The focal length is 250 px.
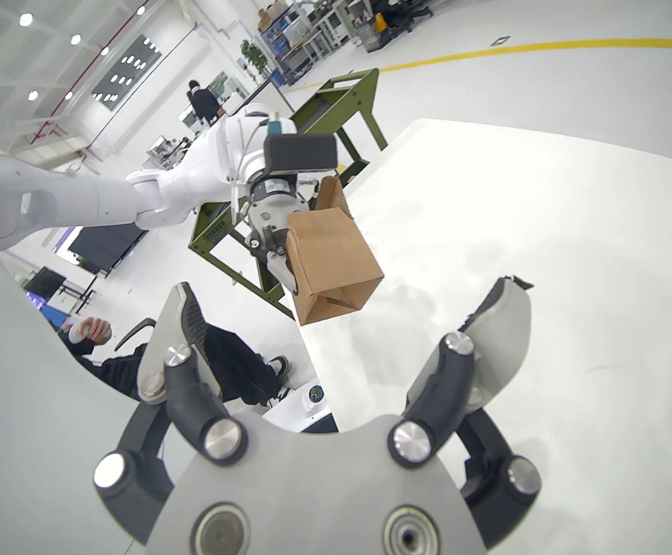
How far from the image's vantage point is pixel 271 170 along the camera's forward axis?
0.739 ft

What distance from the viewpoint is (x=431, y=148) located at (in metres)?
0.60

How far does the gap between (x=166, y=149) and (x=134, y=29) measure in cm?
249.6

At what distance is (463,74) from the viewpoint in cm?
190.0

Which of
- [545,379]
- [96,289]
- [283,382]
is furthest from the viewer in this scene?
[96,289]

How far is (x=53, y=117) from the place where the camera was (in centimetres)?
406.2

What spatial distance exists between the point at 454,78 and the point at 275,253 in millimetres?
2527

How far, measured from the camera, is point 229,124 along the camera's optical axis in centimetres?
34.4

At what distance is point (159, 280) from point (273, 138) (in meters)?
3.61

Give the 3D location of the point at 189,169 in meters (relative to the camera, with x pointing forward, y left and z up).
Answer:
(0.398, 0.213, 0.153)

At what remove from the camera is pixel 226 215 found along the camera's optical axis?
78.5cm

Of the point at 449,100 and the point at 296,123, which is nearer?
the point at 296,123

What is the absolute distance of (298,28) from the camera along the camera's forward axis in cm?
449.5

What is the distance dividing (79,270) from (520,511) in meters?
5.57

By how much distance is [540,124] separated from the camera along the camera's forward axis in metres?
1.19

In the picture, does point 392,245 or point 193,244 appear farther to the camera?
point 193,244

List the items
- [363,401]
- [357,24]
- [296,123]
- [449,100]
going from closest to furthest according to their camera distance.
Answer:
1. [363,401]
2. [296,123]
3. [449,100]
4. [357,24]

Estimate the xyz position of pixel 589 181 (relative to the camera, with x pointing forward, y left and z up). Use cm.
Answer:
(32.8, -38.9, 12.2)

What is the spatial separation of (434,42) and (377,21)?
1391mm

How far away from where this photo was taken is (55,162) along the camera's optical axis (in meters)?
3.95

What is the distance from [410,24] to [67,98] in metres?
6.01

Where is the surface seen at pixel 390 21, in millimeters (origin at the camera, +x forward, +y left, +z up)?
(3460, -1008, 3580)

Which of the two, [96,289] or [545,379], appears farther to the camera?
[96,289]
